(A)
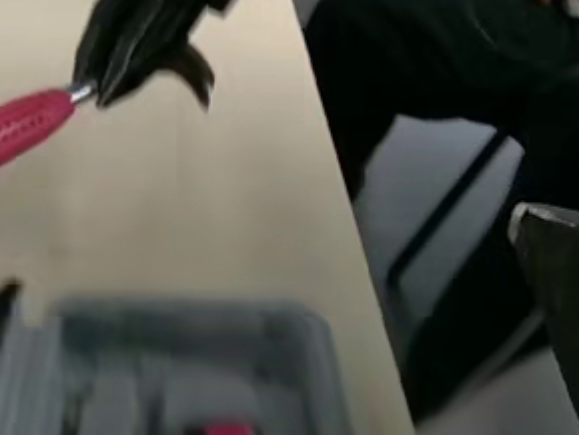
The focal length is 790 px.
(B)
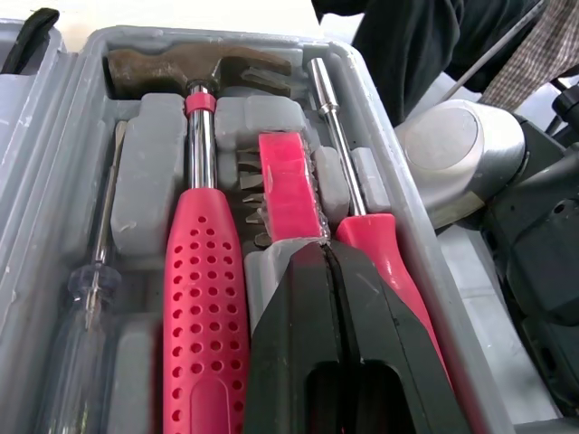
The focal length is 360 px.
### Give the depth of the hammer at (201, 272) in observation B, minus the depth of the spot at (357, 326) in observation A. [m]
-0.265m

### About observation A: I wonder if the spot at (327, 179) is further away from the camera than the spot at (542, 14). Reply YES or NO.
NO

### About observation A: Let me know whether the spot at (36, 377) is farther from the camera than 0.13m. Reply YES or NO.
YES

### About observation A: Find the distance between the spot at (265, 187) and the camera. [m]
~0.437m

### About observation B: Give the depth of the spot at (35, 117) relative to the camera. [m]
~0.113m

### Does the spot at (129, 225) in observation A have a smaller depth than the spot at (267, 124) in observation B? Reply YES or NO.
NO

